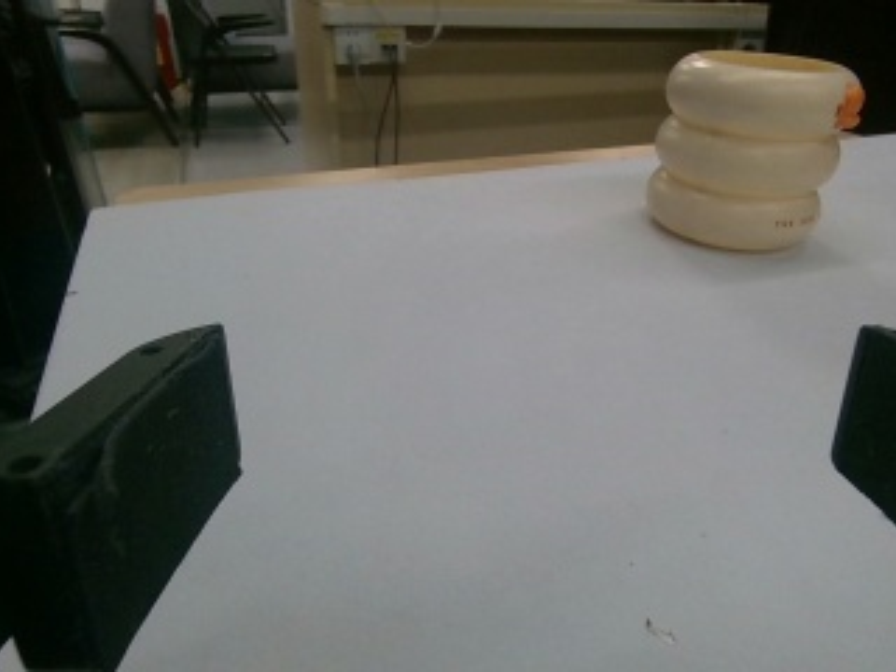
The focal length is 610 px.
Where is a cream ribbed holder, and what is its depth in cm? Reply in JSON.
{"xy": [765, 105], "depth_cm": 31.3}
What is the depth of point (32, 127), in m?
1.19
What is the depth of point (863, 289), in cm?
32.6
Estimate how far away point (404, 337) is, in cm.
26.7
